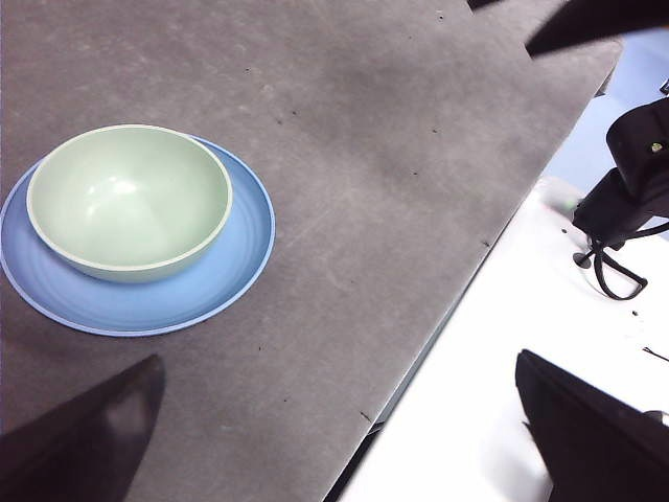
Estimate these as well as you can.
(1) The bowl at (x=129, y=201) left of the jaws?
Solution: Yes.
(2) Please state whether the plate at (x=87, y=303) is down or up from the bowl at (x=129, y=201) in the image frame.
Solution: Down.
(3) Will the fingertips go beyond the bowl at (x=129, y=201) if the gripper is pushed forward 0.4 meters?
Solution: Yes.
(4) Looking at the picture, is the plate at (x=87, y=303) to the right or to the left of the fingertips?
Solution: Left.
